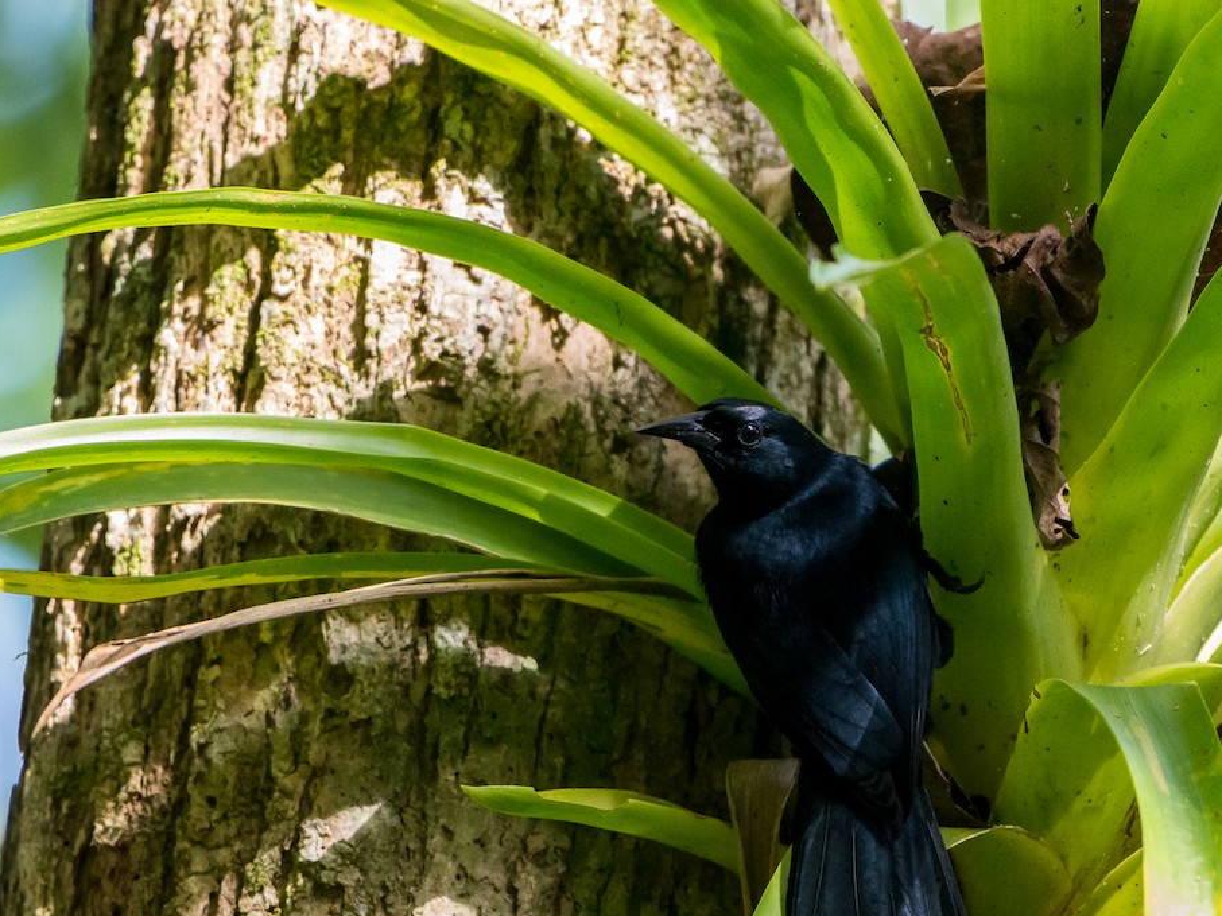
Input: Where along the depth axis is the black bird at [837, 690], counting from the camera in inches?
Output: Approximately 25.5 in.
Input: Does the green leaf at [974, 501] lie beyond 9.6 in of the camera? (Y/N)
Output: Y
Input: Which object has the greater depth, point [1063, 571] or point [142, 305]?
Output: I'd go with point [142, 305].
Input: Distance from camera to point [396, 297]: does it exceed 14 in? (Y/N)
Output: Y
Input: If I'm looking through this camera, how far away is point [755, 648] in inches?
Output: 25.4 in from the camera.
